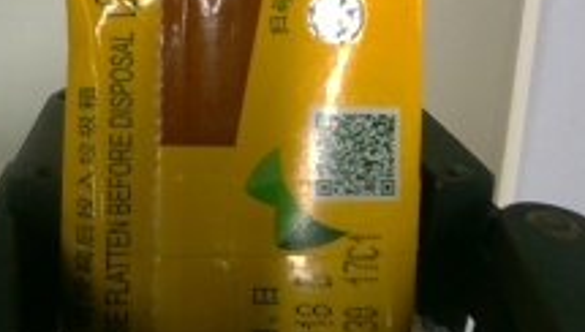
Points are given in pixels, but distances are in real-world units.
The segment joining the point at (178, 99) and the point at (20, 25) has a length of 18.2 centimetres.
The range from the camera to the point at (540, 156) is 26.8 centimetres.
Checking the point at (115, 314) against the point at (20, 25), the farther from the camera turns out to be the point at (20, 25).
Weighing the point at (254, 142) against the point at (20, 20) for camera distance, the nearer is the point at (254, 142).
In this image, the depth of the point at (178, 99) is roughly 6.9 centimetres.
